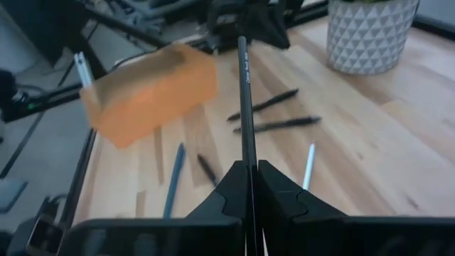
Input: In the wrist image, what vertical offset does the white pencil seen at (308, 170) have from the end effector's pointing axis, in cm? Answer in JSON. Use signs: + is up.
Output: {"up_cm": -10.4}
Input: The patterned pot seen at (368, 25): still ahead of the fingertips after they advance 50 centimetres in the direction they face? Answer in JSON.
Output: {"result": false}
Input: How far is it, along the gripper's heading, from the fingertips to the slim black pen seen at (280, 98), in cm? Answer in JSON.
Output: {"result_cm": 32.3}
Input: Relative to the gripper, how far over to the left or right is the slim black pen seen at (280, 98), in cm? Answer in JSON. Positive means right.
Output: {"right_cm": 8.5}
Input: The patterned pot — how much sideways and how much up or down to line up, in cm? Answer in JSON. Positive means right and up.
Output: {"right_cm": 21.3, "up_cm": 8.1}
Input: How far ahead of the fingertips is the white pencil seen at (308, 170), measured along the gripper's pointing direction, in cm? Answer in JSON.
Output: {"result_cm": 17.2}
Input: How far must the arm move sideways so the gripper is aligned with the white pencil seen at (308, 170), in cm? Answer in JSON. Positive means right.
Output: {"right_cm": 9.6}
